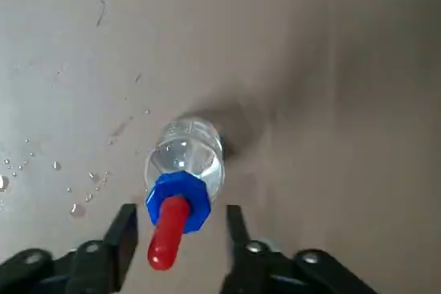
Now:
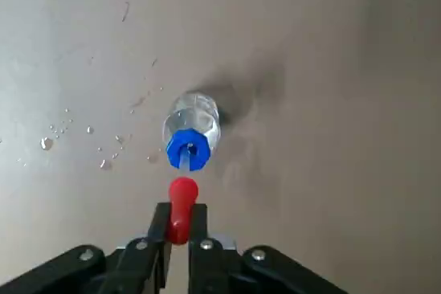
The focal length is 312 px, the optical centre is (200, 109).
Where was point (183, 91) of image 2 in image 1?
[176, 116]
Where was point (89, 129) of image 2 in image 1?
[56, 164]
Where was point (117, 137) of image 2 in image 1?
[91, 175]
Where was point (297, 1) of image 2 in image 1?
out of view
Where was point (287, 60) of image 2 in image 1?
[309, 75]
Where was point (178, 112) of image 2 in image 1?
[166, 146]
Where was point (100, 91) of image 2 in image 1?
[69, 116]
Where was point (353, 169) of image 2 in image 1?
[396, 214]
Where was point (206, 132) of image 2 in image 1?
[204, 172]
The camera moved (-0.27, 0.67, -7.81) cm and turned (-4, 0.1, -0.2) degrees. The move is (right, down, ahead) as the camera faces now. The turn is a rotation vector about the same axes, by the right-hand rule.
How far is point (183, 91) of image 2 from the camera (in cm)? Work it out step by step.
In image 1: (176, 116)
Lens distortion: small
Without the rotation = (176, 116) rotated by (4, -0.1, 0.2) degrees = (175, 94)
Disparity in x = 175 − 183 = -8 px, too small to triangulate
Depth by eye ≈ 34.4 cm
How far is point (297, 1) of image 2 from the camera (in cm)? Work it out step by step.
In image 1: out of view, so can't triangulate
Depth by eye ≈ 31.7 cm
